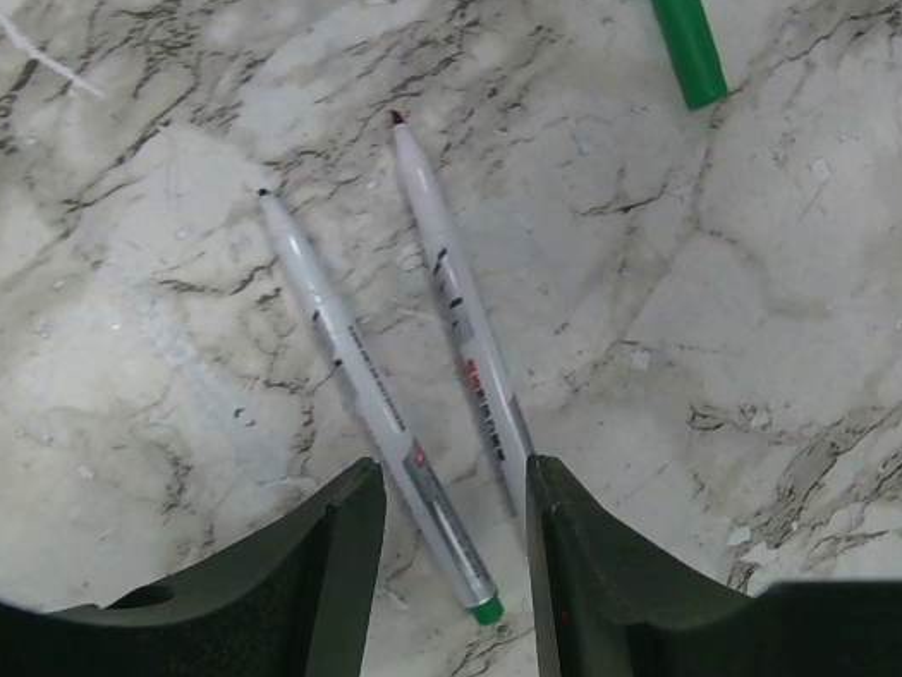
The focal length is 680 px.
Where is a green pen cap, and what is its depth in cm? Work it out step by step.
Position in the image: (688, 59)
Endpoints: (665, 39), (707, 25)
Size in pixels = sqrt((707 - 665)**2 + (39 - 25)**2) = 44 px
Actual size ~ 1.2 cm
Distance = focal length * actual size / size in pixels = 680 * 1.2 / 44 = 18.5 cm
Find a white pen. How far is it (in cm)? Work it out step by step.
Position in the image: (457, 559)
Endpoints: (262, 189), (491, 622)
Size in pixels = sqrt((491 - 262)**2 + (622 - 189)**2) = 490 px
Actual size ~ 13.2 cm
Distance = focal length * actual size / size in pixels = 680 * 13.2 / 490 = 18.3 cm
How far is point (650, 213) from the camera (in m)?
0.195
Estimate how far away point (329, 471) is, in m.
0.182
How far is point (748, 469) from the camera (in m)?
0.212
